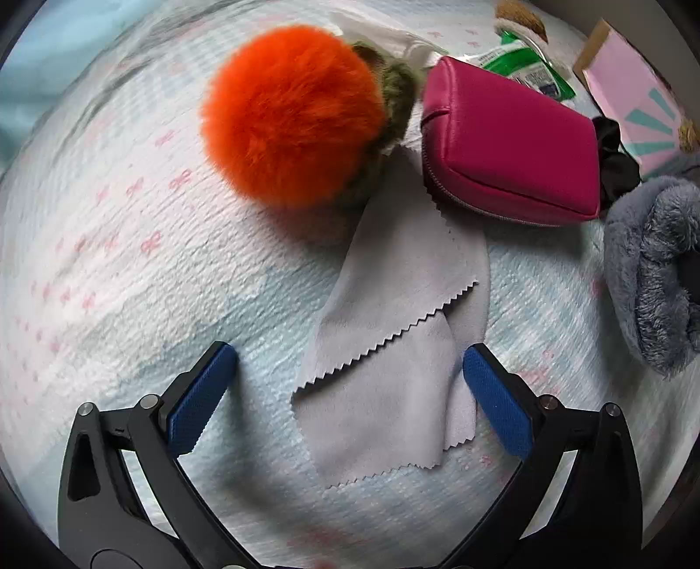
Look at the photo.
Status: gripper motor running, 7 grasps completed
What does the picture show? A gripper is held over a pale patterned fabric surface with a grey cloth, a fluffy orange pompom, a magenta zip pouch and other small items on it.
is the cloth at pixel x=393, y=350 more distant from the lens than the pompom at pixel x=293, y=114 Yes
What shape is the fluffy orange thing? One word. Round
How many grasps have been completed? 7 grasps
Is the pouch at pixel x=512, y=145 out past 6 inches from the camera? No
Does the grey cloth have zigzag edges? Yes, the grey cloth has zigzag edges.
